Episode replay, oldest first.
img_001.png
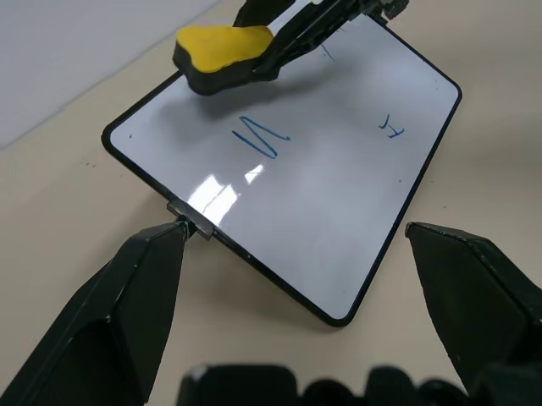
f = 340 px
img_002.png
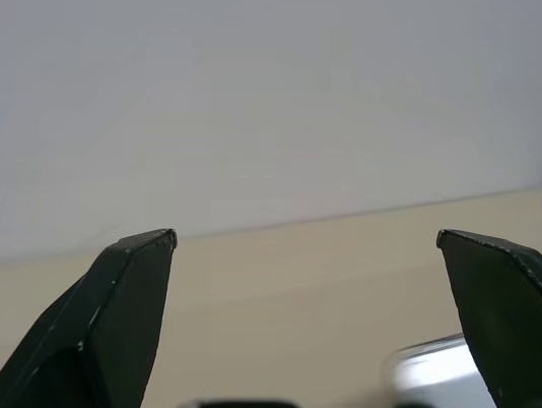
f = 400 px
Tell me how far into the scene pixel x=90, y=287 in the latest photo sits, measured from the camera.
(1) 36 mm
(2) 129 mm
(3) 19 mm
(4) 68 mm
4
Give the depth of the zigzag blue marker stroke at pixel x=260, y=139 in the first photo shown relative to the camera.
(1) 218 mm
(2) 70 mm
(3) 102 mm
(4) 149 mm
1
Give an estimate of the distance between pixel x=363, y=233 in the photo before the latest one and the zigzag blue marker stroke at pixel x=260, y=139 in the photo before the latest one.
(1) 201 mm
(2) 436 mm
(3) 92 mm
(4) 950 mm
3
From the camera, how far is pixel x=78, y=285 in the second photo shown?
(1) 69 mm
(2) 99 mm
1
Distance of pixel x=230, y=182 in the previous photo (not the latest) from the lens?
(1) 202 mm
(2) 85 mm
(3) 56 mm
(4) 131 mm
1
